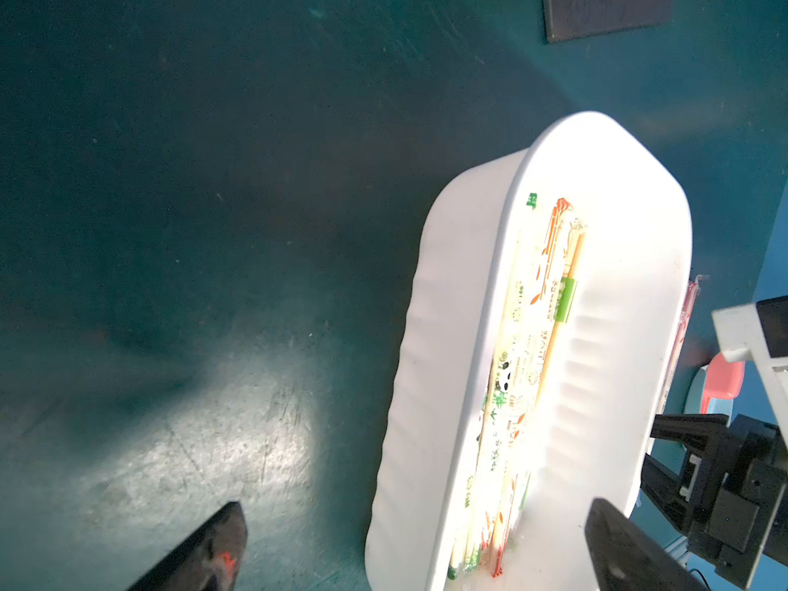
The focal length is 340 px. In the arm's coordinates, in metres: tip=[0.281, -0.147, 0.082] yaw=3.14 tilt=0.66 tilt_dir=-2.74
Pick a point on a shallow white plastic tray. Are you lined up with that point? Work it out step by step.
Shallow white plastic tray: pixel (593, 166)
Going straight down, the gripper lands at: (327, 393)
Gap right in the image ≈ 0.122 m
Gap up in the image ≈ 0.092 m
Image right, in the arm's axes = (cos(yaw), sin(yaw)) = (cos(3.14), sin(3.14)) = (-1.000, 0.002)
Image up, in the arm's axes = (-sin(yaw), cos(yaw)) = (-0.002, -1.000)
Move = gap right × image right + gap up × image up = 0.122 × (-1.000, 0.002) + 0.092 × (-0.002, -1.000) = (-0.122, -0.092) m
Target = tip + move = (0.281, -0.147) + (-0.122, -0.092) = (0.159, -0.239) m
Length of the move = √((-0.122)² + (-0.092)²) = 0.153 m
Lined up (within 0.02 m)? 0.153 ≥ 0.02, so no
